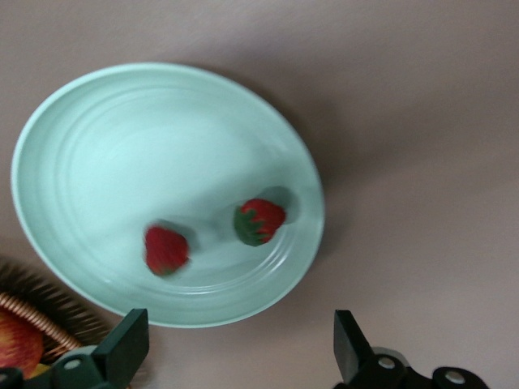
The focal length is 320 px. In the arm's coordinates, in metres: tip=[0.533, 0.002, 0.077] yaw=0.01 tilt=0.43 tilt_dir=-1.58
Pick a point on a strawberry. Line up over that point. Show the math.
Strawberry: at (258, 218)
Spot straight below the gripper: (248, 224)
Gap right in the image ≈ 0.008 m
Gap up in the image ≈ 0.024 m
Image right, in the arm's axes = (cos(yaw), sin(yaw)) = (cos(0.01), sin(0.01)) = (1.000, 0.010)
Image up, in the arm's axes = (-sin(yaw), cos(yaw)) = (-0.010, 1.000)
Move = gap right × image right + gap up × image up = 0.008 × (1.000, 0.010) + 0.024 × (-0.010, 1.000) = (0.008, 0.024) m
Target = tip + move = (0.533, 0.002) + (0.008, 0.024) = (0.541, 0.026) m
Distance to move = √(0.008² + 0.024²) = 0.025 m
Lined up before the move (within 0.02 m)? 0.025 ≥ 0.02, so no
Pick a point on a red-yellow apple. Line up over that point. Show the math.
Red-yellow apple: at (20, 338)
Spot straight below the gripper: (248, 224)
Gap right in the image ≈ -0.176 m
Gap up in the image ≈ -0.072 m
Image right, in the arm's axes = (cos(yaw), sin(yaw)) = (cos(0.01), sin(0.01)) = (1.000, 0.010)
Image up, in the arm's axes = (-sin(yaw), cos(yaw)) = (-0.010, 1.000)
Move = gap right × image right + gap up × image up = -0.176 × (1.000, 0.010) + (-0.072) × (-0.010, 1.000) = (-0.175, -0.074) m
Target = tip + move = (0.533, 0.002) + (-0.175, -0.074) = (0.358, -0.072) m
Distance to move = √((-0.175)² + (-0.074)²) = 0.190 m
Lined up before the move (within 0.02 m)? 0.190 ≥ 0.02, so no
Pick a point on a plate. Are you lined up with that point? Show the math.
Plate: at (138, 145)
Spot straight below the gripper: (248, 224)
Gap right in the image ≈ -0.069 m
Gap up in the image ≈ 0.066 m
Image right, in the arm's axes = (cos(yaw), sin(yaw)) = (cos(0.01), sin(0.01)) = (1.000, 0.010)
Image up, in the arm's axes = (-sin(yaw), cos(yaw)) = (-0.010, 1.000)
Move = gap right × image right + gap up × image up = -0.069 × (1.000, 0.010) + 0.066 × (-0.010, 1.000) = (-0.070, 0.065) m
Target = tip + move = (0.533, 0.002) + (-0.070, 0.065) = (0.463, 0.067) m
Distance to move = √((-0.070)² + 0.065²) = 0.096 m
Lined up (within 0.02 m)? 0.096 ≥ 0.02, so no
